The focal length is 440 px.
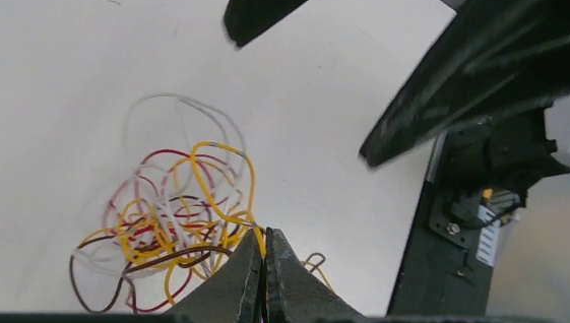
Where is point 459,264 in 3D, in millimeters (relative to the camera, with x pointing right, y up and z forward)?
(215, -127, 542)

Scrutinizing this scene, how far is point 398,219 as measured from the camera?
1.719 feet

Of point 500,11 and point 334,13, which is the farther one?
point 334,13

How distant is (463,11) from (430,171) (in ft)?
1.545

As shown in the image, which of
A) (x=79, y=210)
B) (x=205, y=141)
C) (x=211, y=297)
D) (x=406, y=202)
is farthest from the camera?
(x=406, y=202)

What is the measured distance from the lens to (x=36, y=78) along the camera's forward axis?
0.405 meters

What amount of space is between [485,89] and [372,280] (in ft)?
1.248

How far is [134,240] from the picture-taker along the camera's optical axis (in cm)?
39.9

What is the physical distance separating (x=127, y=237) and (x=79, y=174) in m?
0.072

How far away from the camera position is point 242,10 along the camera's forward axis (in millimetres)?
175

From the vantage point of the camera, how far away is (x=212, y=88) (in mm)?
476

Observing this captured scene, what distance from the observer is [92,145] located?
0.408 meters

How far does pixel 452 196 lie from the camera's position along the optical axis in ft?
1.856

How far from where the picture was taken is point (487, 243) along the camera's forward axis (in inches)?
22.55

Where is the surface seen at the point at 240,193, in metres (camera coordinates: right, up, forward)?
(-0.046, -0.033, 0.454)

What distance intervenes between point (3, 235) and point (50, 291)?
0.061 m

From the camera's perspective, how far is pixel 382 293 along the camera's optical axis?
48.7 centimetres

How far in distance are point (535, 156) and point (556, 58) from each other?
0.366m

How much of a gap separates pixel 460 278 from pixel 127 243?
39.1 centimetres

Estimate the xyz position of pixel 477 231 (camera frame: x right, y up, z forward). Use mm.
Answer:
(247, -90, 570)

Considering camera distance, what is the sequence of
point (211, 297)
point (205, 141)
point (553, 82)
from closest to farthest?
point (211, 297), point (553, 82), point (205, 141)

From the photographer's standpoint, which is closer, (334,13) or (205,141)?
(205,141)
